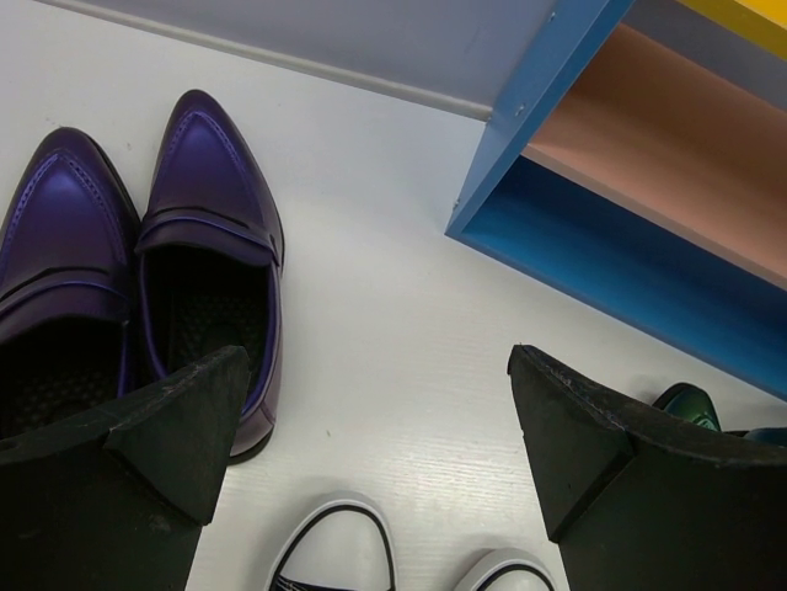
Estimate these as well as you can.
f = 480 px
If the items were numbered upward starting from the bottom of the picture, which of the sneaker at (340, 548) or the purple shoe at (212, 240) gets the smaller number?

The sneaker

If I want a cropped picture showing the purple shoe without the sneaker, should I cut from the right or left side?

Right

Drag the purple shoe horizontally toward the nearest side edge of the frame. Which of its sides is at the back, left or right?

Right

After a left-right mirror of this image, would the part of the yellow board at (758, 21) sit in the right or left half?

Left

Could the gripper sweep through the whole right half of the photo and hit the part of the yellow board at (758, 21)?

Yes

